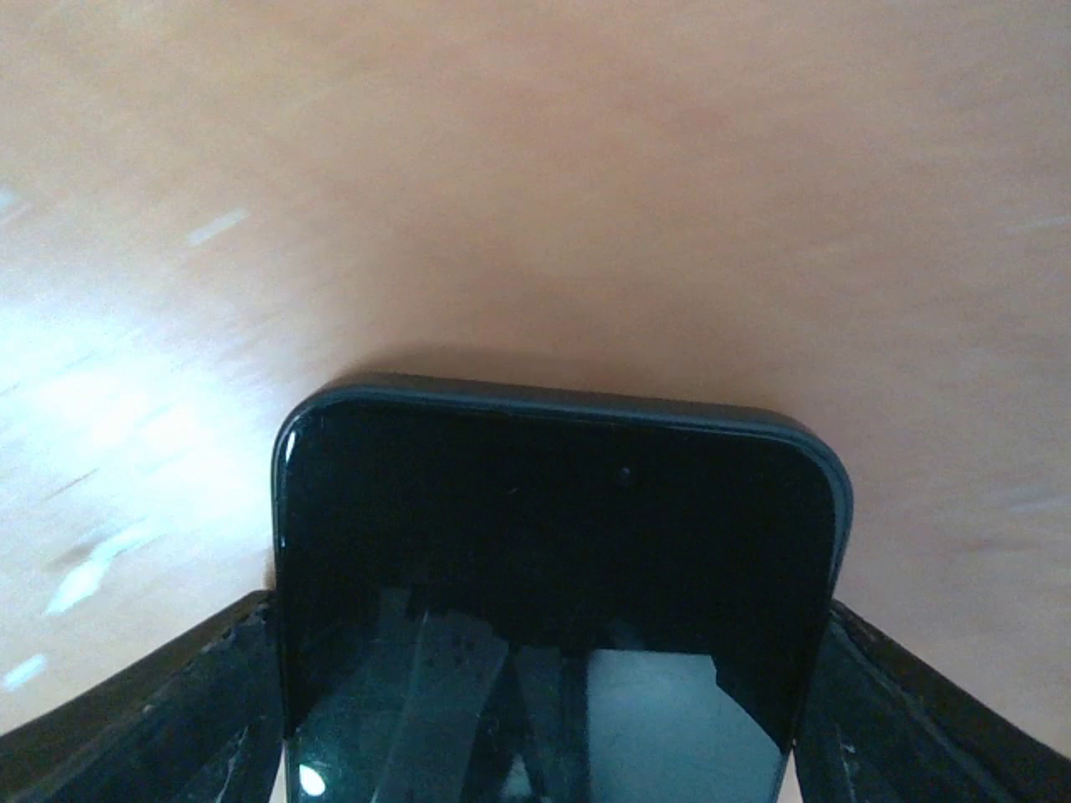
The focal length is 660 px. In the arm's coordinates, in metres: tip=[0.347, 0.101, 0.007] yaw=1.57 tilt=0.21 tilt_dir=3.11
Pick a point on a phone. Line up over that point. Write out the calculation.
Phone: pixel (553, 594)
Going straight down, the gripper lands at: (545, 621)
Error right in the picture: about 0.001 m
Error up in the picture: about 0.012 m
Picture right, in the arm's axes = (cos(yaw), sin(yaw)) = (cos(1.57), sin(1.57)) = (0.001, 1.000)
Picture up, in the arm's axes = (-sin(yaw), cos(yaw)) = (-1.000, 0.001)
Move = error right * picture right + error up * picture up = 0.001 * (0.001, 1.000) + 0.012 * (-1.000, 0.001) = (-0.012, 0.001) m
Goal = tip + move = (0.347, 0.101) + (-0.012, 0.001) = (0.335, 0.102) m
Length of the move = sqrt((-0.012)^2 + 0.001^2) = 0.012 m
Lined up before the move (within 0.02 m)? 0.012 < 0.02, so yes
